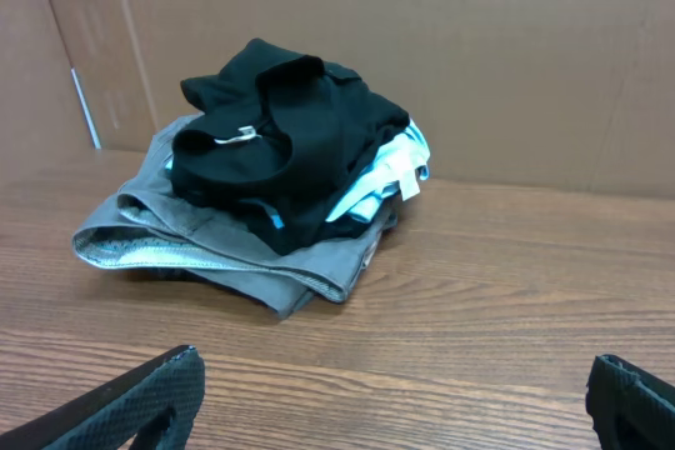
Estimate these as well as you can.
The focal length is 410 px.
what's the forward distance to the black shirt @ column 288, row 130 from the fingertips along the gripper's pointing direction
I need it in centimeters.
The black shirt @ column 288, row 130 lies ahead of the gripper tips, along the gripper axis, by 24.9 cm.

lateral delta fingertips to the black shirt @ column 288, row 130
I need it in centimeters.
Relative to the jaws, the side-to-side position of the black shirt @ column 288, row 130 is 8.7 cm to the left.

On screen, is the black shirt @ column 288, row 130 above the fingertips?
Yes.

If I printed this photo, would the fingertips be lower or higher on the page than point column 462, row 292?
The fingertips are lower in the photo.

